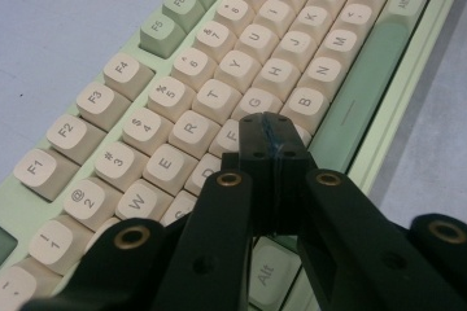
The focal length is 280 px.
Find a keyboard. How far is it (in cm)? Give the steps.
Pixel: (167, 117)
Opposite edges: (1, 184), (435, 39)
Size in pixels = sqrt((435 - 1)**2 + (184 - 39)**2) = 458 px
Real size ~ 21.4 cm
Depth = focal length * real size / size in pixels = 280 * 21.4 / 458 = 13.1 cm
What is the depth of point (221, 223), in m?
0.061
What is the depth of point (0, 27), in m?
0.221
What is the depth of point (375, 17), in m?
0.140
